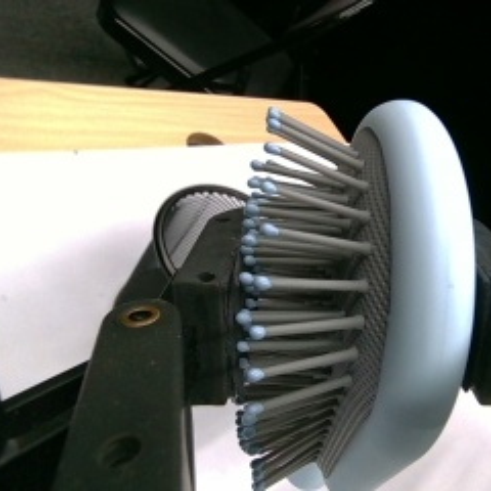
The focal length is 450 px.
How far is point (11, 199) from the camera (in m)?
0.296
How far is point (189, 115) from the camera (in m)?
0.482
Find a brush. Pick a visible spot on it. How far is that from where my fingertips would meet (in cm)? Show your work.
Where the fingertips would meet: pixel (352, 253), depth ≈ 11.2 cm
Brush: pixel (356, 279), depth ≈ 9.2 cm
Ahead = object depth − fingertip depth = 9.2 − 11.2 = -2.0 cm
Right of the fingertips ≈ -0.1 cm
Down from the fingertips ≈ 0.5 cm
Total distance = √(ahead² + right² + down²) = √((-2.0)² + (-0.1)² + 0.5²) = 2.1 cm
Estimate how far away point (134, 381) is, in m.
0.060
